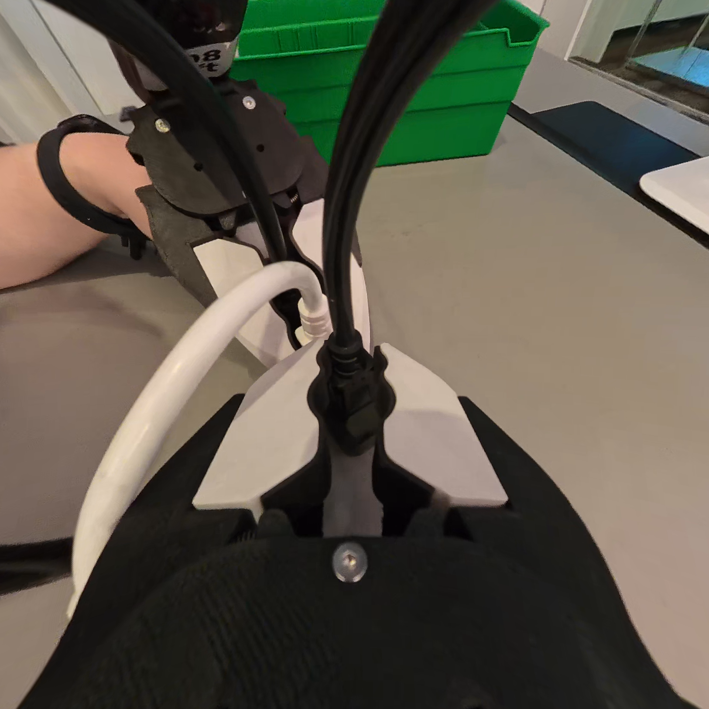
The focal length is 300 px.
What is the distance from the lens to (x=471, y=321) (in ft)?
0.720

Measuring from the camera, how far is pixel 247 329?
5.78 inches

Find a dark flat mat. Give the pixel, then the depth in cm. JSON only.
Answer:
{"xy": [613, 141], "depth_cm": 33.7}

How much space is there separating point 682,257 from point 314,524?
343 mm

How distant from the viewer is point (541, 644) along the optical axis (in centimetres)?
4.1

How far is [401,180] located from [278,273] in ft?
0.967

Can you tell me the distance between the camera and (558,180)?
0.305 m

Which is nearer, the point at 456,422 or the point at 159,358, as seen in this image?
the point at 456,422

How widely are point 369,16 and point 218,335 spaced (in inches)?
20.08

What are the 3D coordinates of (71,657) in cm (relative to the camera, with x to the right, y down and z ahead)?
(-4.1, 4.4, 4.3)

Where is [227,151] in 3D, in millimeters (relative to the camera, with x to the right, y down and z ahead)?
(-40, -64, 94)

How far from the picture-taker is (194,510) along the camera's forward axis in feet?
0.204

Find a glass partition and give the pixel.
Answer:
(652, 50)

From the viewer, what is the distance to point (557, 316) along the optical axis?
8.58 inches

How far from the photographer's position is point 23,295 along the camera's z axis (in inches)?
10.08

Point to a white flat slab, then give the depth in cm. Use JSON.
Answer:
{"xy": [679, 192], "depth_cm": 27.9}

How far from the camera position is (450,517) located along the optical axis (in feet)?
0.206

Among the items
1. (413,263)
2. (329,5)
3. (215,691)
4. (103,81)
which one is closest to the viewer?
(215,691)

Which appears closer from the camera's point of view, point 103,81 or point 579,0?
point 103,81

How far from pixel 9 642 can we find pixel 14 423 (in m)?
0.122
